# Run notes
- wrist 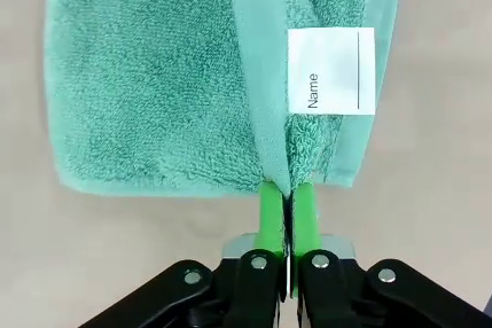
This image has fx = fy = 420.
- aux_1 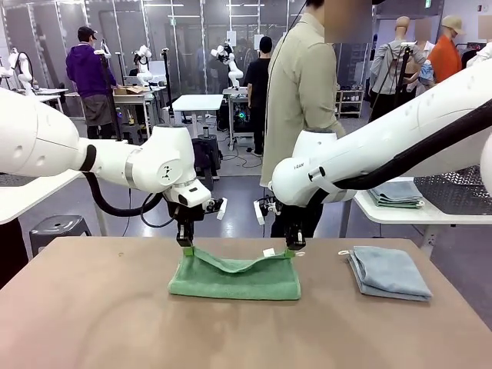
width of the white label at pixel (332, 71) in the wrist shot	3.0 cm
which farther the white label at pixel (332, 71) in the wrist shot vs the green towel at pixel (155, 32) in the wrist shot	the green towel
